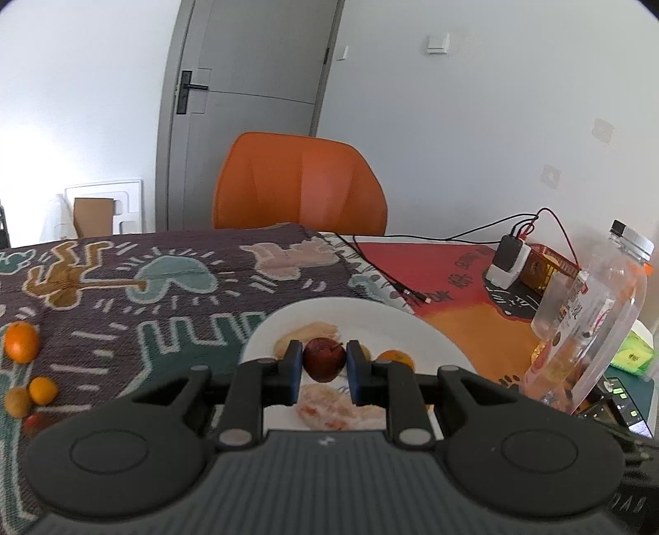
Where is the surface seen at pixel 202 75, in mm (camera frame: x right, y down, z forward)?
(-625, -1005, 1207)

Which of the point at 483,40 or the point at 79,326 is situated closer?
the point at 79,326

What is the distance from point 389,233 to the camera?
3.932ft

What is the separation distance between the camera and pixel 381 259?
535mm

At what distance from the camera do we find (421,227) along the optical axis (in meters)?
1.06

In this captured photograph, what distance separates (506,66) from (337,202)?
2.256 ft

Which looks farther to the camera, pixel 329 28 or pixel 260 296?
pixel 329 28

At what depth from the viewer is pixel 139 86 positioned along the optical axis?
1083mm

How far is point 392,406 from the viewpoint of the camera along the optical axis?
73 millimetres

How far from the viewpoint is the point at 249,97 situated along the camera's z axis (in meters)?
1.39

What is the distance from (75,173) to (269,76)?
1155mm

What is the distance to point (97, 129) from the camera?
108.1 cm

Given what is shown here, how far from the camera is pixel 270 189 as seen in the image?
735mm

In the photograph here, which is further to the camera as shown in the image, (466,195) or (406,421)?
(466,195)

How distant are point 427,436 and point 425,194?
1.07 meters

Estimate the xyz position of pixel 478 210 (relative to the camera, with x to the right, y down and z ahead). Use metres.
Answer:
(0.464, -0.199, 0.840)

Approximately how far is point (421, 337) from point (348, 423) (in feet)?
0.43
